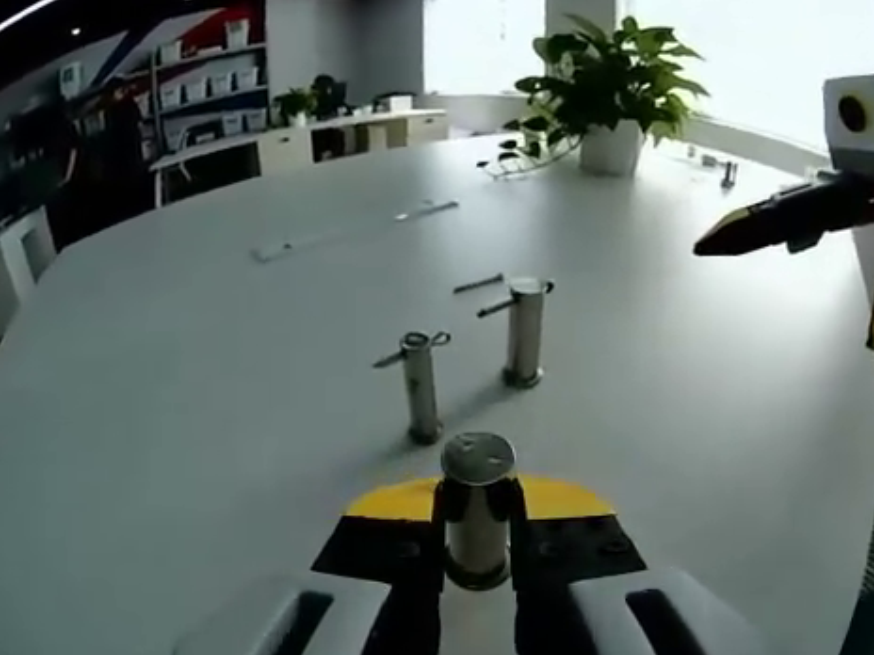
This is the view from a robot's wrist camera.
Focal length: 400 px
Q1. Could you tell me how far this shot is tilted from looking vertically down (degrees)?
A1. 56°

